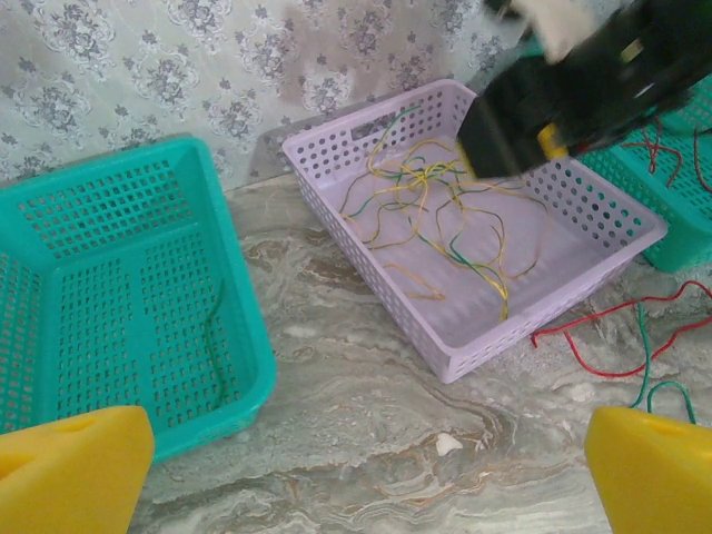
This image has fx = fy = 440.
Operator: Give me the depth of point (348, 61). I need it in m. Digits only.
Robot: 0.526
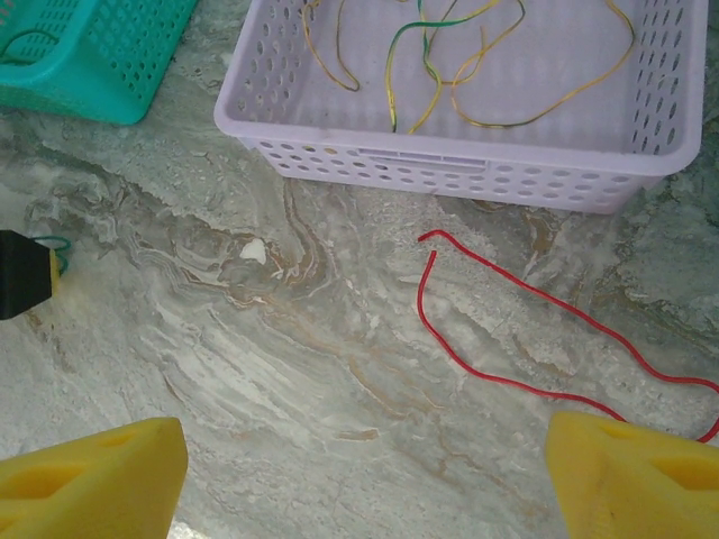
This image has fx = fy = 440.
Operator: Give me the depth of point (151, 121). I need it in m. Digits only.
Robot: 0.379
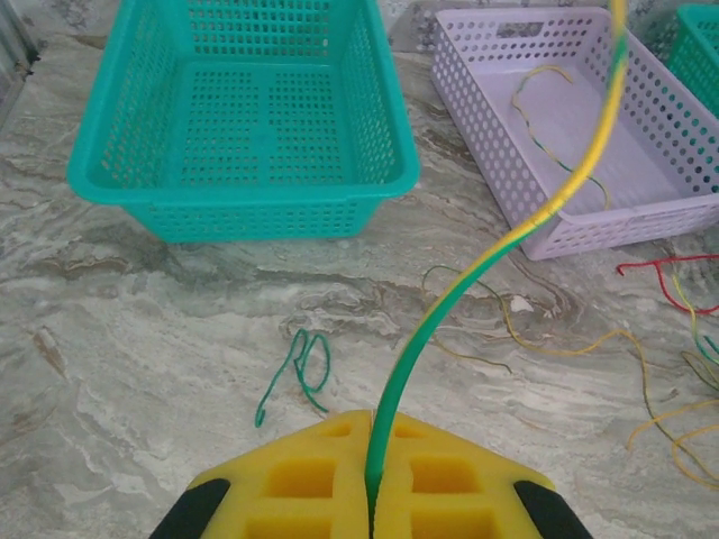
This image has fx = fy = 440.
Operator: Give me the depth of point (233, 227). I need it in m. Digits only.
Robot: 0.385
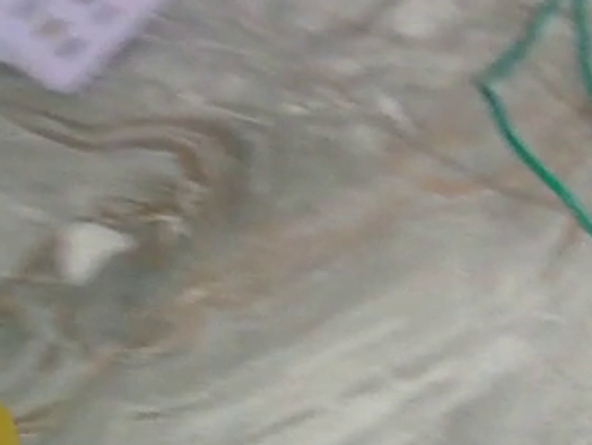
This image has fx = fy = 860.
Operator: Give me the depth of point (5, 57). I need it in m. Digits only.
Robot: 0.256
